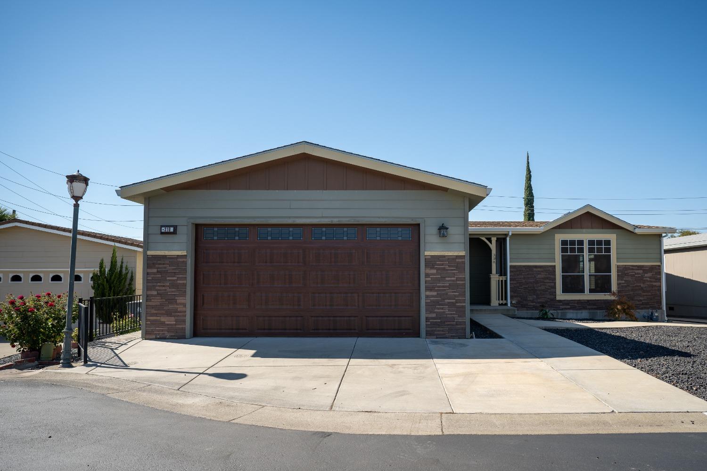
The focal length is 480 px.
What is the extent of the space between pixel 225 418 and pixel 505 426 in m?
3.32

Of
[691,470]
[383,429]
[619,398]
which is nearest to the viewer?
[691,470]

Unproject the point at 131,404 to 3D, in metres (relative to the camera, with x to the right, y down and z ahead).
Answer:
(-2.97, 2.26, 6.37)

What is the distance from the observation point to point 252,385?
23.7ft

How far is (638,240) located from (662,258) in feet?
3.47

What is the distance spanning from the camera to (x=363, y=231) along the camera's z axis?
36.6 ft

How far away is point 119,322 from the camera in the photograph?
41.5 feet

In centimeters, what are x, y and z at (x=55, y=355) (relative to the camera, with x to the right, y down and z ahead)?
(-582, 234, 931)

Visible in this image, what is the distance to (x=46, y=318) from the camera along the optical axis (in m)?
9.24

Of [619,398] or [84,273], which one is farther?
[84,273]

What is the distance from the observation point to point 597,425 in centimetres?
550

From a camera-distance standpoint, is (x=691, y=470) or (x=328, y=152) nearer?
(x=691, y=470)

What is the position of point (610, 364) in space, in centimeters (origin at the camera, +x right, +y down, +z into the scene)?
(448, 225, 833)

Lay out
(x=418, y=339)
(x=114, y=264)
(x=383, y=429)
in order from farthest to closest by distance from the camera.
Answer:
(x=114, y=264)
(x=418, y=339)
(x=383, y=429)

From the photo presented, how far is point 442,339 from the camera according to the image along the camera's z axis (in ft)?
35.3

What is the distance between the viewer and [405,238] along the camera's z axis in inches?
438

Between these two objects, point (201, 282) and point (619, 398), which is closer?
point (619, 398)

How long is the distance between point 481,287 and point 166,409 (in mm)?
13894

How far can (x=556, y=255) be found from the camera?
665 inches

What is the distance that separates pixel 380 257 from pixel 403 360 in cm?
292

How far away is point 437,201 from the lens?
11008mm

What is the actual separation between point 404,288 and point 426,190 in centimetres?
234

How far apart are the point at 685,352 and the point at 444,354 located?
4572 mm
